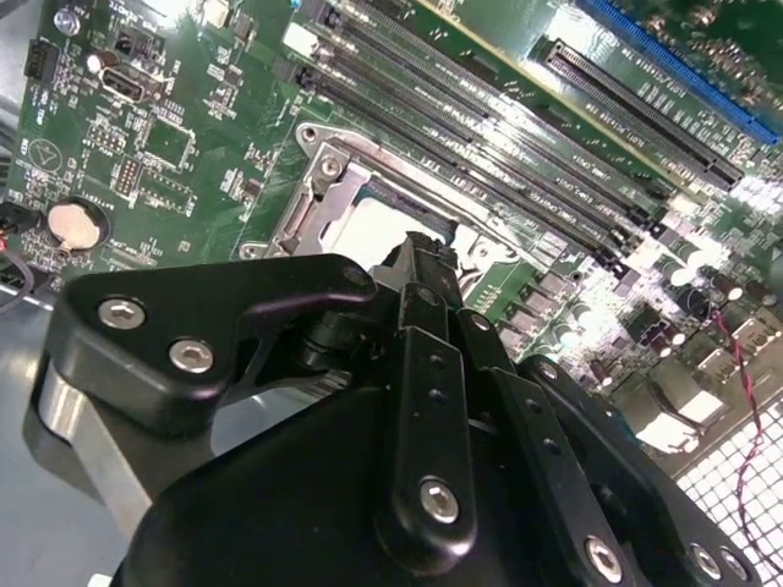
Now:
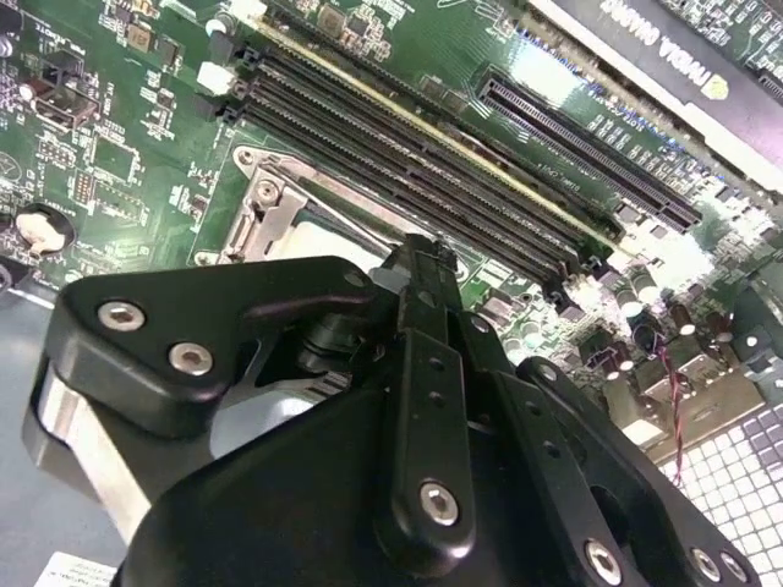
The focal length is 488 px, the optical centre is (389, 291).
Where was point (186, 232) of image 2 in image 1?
[234, 222]
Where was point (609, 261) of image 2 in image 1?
[663, 221]
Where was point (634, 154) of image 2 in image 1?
[677, 119]
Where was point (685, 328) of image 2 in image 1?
[733, 292]
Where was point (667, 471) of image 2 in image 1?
[736, 443]
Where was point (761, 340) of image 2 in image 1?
out of view
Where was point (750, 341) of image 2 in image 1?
out of view
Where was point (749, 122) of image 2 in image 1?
out of view
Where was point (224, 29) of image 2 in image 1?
out of view
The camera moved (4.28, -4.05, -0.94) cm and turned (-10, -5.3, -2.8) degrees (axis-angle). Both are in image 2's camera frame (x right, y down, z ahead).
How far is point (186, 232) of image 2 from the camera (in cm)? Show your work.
Match in image 1: (234, 222)
Lens distortion: small
Without the rotation = (234, 222) rotated by (10, 5.3, 2.8) degrees = (283, 128)
Disparity in y = 128 − 232 = -104 px
Pixels from centre = 128 − 291 = -163 px
Depth = (focal length × move down − pixels from centre × move ahead) ÷ disparity = (488 × (-4.05) − (-163) × (-0.94)) ÷ (-104) = (-1976.4 − 153.22) ÷ (-104) = -2129.62 ÷ (-104) = 20.5 cm
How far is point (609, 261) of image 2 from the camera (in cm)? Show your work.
Match in image 1: (663, 221)
Lens distortion: small
Without the rotation = (663, 221) rotated by (10, 5.3, 2.8) degrees = (745, 140)
Disparity in x = 745 − 609 = 136 px
Pixels from centre = 745 − 389 = 356 px
Depth = (focal length × move right − pixels from centre × move ahead) ÷ disparity = (488 × 4.28 − 356 × (-0.94)) ÷ 136 = (2088.64 − (-334.64)) ÷ 136 = 2423.28 ÷ 136 = 17.8 cm
